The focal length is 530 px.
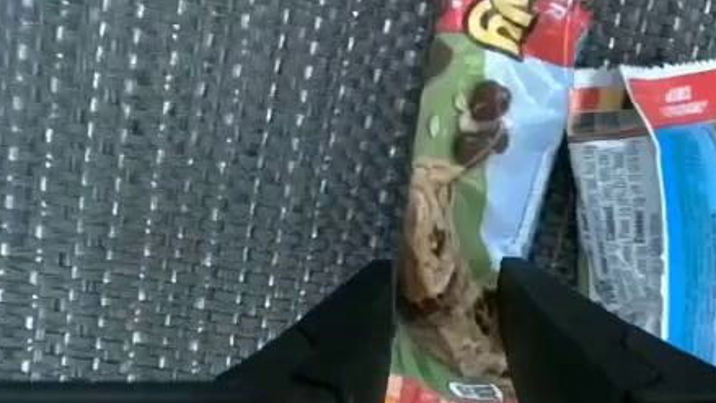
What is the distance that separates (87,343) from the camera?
0.394 feet

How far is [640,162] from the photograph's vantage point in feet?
0.33

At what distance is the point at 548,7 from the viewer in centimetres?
9.5

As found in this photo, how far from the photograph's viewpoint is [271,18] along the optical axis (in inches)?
4.22

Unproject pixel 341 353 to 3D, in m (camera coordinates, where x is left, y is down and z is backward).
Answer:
(0.002, 0.019, -0.067)

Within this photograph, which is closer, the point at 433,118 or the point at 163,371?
the point at 433,118

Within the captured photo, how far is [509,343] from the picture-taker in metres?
0.10

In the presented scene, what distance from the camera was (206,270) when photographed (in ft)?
0.39

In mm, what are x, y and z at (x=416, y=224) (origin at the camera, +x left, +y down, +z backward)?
(-12, 4, -103)

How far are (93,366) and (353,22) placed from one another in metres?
0.09

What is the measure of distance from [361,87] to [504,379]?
2.59 inches

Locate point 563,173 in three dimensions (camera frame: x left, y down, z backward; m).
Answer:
(-0.046, -0.006, -0.115)

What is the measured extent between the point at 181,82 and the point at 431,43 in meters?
0.05

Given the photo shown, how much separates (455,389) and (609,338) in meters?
0.04

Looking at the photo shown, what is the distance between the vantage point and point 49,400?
3.7cm

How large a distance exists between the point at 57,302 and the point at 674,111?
5.34 inches

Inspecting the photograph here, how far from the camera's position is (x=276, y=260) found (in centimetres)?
11.8

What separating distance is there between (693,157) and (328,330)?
0.08 meters

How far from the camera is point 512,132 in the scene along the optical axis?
99 millimetres
